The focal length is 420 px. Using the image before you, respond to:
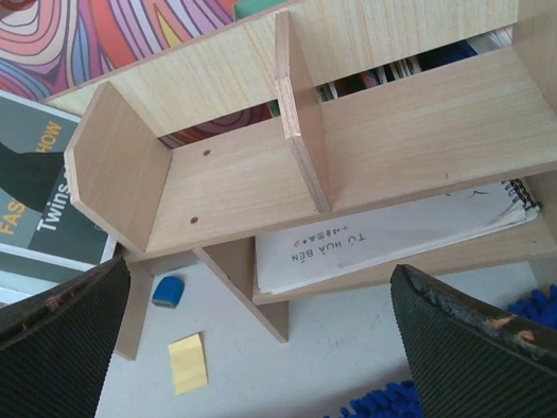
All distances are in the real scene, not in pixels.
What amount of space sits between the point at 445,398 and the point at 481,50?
1.360 feet

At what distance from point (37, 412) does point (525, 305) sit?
501mm

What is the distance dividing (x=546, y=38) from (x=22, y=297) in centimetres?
48.6

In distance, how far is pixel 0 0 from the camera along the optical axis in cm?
59.5

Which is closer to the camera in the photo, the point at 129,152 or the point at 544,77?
the point at 544,77

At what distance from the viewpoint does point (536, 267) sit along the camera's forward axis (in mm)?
484

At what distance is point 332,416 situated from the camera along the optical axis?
0.487 m

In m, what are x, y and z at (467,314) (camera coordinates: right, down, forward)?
(0.044, 0.025, 0.098)

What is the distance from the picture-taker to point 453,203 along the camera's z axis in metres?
0.438

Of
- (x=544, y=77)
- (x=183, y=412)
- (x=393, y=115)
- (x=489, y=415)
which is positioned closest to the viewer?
(x=489, y=415)

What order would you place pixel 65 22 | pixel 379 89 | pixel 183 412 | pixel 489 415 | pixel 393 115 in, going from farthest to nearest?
pixel 65 22 → pixel 183 412 → pixel 379 89 → pixel 393 115 → pixel 489 415

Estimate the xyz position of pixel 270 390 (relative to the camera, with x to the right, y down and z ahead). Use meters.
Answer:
(-0.011, 0.234, 0.532)

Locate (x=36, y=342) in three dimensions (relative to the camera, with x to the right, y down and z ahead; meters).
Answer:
(-0.052, 0.029, 0.087)

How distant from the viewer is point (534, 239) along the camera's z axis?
0.404 m

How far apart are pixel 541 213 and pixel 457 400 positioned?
0.377 metres

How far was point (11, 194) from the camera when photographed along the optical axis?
14.34 inches

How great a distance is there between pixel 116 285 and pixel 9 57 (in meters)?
0.690

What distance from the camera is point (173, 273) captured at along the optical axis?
72.1 centimetres

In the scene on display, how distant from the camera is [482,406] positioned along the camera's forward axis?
90 millimetres

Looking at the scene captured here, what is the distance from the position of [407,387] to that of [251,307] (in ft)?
0.619

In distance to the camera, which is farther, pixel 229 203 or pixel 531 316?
pixel 531 316

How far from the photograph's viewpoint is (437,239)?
0.423m

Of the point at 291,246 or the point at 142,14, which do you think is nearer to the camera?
the point at 291,246
